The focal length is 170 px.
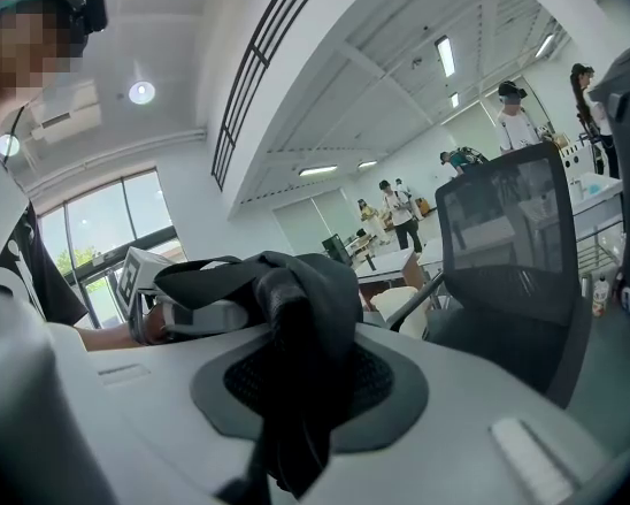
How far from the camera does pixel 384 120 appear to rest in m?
3.070

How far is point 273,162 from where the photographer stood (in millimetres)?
2689

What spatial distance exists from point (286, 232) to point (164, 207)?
321.5 centimetres

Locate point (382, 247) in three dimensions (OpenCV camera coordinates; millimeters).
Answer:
(1995, -118, 4993)

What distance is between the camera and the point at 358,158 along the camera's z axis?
453.6 cm

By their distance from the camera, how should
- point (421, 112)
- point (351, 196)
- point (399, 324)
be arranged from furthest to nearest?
point (351, 196) → point (421, 112) → point (399, 324)

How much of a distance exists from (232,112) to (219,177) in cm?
180.0

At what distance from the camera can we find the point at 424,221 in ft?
15.284

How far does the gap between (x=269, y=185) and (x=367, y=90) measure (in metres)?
2.936

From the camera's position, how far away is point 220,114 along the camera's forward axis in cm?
253.9

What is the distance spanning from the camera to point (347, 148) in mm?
3837

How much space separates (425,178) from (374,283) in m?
4.733

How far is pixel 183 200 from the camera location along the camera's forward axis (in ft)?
11.121

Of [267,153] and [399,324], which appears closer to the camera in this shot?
[399,324]

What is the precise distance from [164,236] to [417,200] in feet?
23.257

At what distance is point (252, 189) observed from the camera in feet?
11.934

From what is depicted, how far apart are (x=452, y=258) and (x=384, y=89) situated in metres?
3.038

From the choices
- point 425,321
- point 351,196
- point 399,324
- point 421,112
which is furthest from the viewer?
point 351,196

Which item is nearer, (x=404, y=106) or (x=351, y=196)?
(x=404, y=106)

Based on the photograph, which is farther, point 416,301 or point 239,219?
point 239,219

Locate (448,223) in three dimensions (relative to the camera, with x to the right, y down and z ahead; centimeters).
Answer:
(52.9, -10.4, 58.4)

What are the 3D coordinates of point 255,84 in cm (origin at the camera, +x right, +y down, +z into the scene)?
(-78.5, -218.4, 163.0)

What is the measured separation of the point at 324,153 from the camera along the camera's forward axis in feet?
11.549
